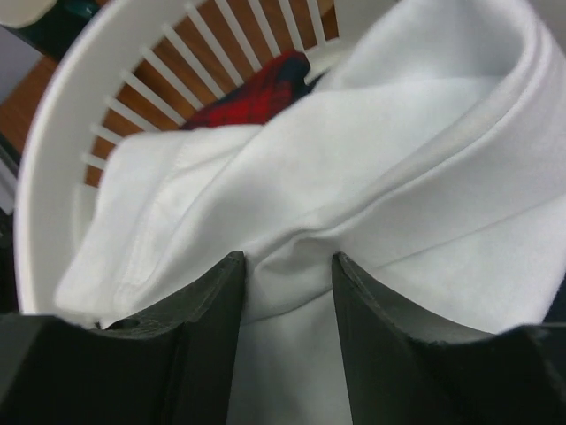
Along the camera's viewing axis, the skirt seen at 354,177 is 138 mm out.
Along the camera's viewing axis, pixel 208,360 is 85 mm out.
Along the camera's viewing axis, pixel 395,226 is 127 mm out.
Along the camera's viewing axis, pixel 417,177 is 114 mm out.
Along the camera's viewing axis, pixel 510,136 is 100 mm out.
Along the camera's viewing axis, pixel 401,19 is 130 mm out.
